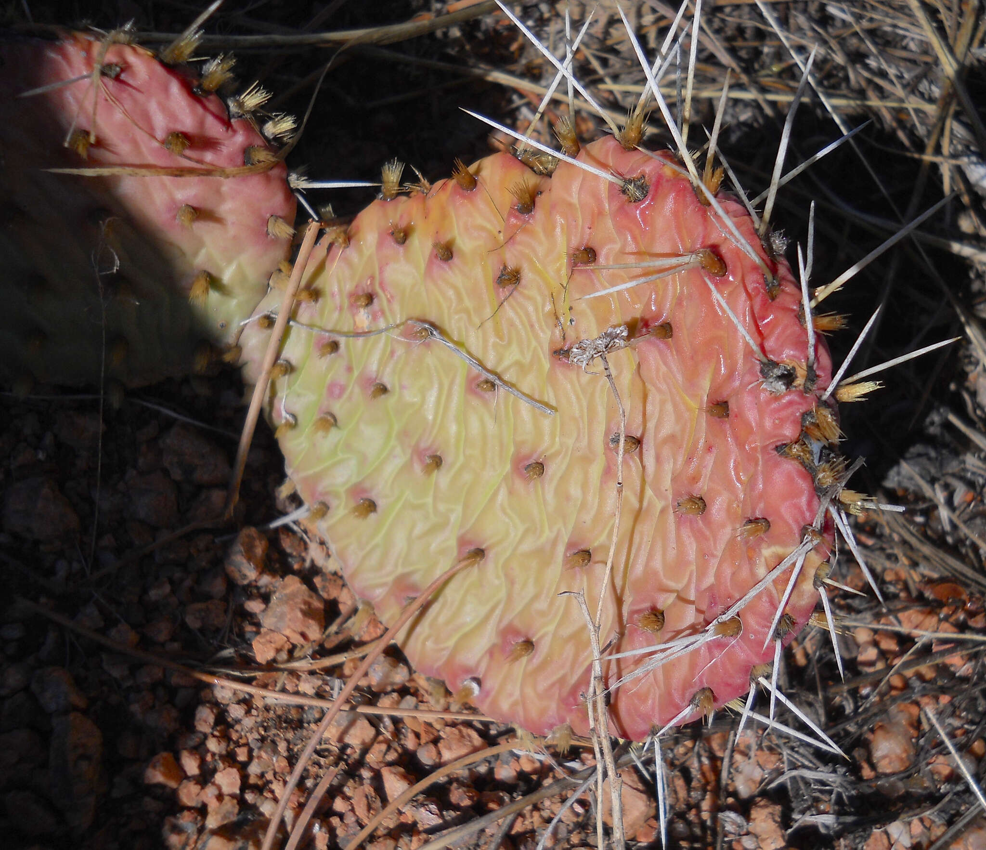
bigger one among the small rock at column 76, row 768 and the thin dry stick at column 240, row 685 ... The thin dry stick
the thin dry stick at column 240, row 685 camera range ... 0.197 m
